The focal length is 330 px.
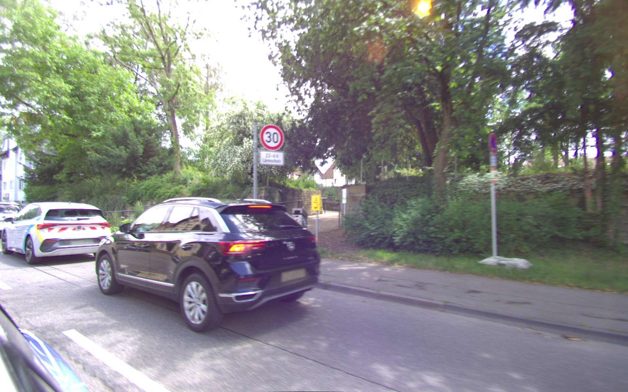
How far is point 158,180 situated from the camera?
19.2 metres

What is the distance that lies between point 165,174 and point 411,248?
1733 cm

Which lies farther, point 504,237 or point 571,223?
point 571,223

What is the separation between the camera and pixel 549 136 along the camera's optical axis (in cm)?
718

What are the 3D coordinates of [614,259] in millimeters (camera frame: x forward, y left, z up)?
(6651, -6217, -1280)

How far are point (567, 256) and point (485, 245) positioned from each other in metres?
1.76

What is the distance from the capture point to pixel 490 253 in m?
6.79

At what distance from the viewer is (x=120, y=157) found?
19221mm

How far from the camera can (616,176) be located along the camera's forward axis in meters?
7.16

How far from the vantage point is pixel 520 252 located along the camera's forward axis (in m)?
7.39

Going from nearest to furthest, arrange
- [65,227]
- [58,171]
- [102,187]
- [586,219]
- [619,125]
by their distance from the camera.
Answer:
1. [619,125]
2. [586,219]
3. [65,227]
4. [102,187]
5. [58,171]

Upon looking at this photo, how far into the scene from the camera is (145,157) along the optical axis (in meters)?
22.1

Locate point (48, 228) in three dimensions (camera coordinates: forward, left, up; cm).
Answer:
(794, 634, -79)

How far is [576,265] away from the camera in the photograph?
609 centimetres

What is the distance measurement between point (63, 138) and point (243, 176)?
16331 mm

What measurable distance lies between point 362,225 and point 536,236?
4.20 meters

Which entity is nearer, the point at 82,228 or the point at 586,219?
the point at 586,219

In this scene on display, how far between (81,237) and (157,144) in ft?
47.4

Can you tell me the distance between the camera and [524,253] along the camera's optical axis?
7120 mm

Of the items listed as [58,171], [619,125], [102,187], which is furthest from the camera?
[58,171]

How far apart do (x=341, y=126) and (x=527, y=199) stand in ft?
18.8

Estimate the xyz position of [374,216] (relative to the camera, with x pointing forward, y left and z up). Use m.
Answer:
(8.74, -1.74, -0.56)

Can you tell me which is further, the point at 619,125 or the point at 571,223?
the point at 571,223
